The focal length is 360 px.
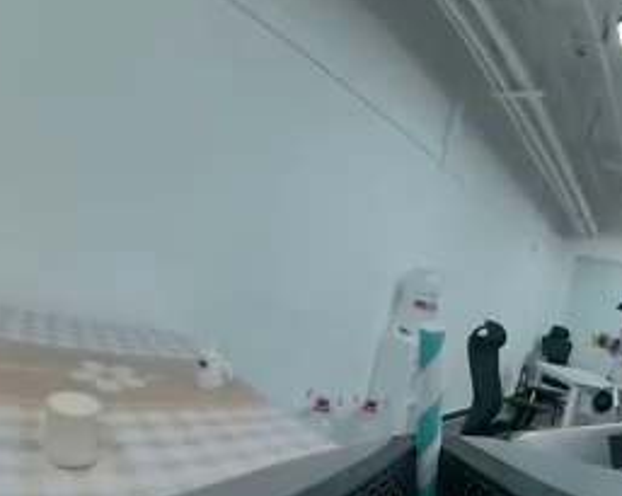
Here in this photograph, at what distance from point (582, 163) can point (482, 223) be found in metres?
1.789

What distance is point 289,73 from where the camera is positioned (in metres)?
1.592

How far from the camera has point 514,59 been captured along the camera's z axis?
1.744m

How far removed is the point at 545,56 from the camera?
6.374 ft

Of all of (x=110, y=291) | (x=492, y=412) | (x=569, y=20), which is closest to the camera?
(x=110, y=291)

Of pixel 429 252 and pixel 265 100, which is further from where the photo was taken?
pixel 429 252

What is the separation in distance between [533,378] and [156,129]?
12.892 ft

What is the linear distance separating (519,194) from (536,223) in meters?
0.600

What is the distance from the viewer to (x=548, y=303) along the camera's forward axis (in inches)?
150.79

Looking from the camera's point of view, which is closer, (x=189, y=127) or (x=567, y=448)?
(x=567, y=448)

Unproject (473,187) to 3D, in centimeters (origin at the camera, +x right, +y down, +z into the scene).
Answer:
(121.1, -47.5, 256.2)

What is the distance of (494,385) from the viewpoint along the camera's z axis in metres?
1.781

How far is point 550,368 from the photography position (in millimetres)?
2605

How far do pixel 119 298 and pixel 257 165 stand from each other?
744mm

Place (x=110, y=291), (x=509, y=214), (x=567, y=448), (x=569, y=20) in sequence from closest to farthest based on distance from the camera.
(x=567, y=448), (x=110, y=291), (x=569, y=20), (x=509, y=214)

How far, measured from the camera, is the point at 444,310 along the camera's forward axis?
2518mm

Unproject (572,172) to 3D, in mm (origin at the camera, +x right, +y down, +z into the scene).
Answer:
(2239, -690, 2604)

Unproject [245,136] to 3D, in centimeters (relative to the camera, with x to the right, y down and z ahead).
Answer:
(-28.0, -45.7, 152.9)

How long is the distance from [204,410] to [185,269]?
739mm

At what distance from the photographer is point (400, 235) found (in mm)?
2148

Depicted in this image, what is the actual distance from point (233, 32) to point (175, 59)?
0.895ft

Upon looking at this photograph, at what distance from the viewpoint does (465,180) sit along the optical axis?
248.8cm

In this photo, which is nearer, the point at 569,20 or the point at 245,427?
the point at 245,427
